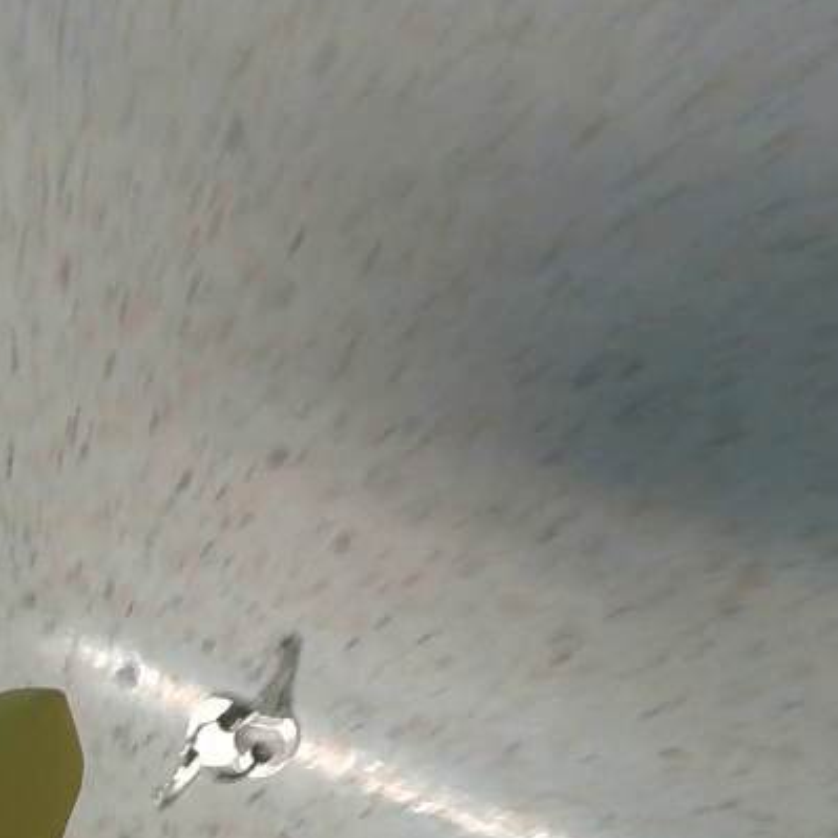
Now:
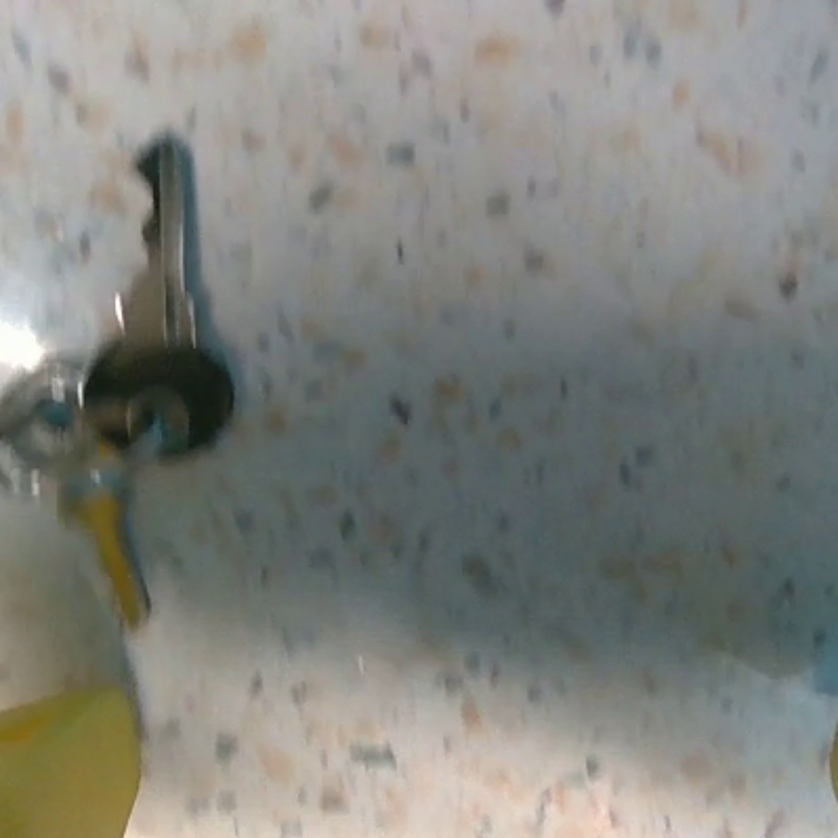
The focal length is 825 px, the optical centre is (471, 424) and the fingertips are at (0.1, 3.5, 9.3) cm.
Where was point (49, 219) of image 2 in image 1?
[246, 664]
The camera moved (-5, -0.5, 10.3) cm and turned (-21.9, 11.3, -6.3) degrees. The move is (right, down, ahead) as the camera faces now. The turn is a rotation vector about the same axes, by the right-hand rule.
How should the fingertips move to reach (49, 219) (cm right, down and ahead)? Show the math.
Same point in image 1: (246, 664)
Lens distortion: too large to triangulate
Depth ~ 7.5 cm
Right of the camera = (x - centre x) * depth / focal length = (49 - 471) * 7.5 / 825 = -3.8 cm
Down from the camera = (y - centre y) * depth / focal length = (219 - 424) * 7.5 / 825 = -1.9 cm
From the fingertips = (right, down, depth) - fingertips = (-3.8, -1.9, 7.5) - (0.1, 3.5, 9.3) = (-3.9, -5.4, -1.8) cm
Between the fingers? no
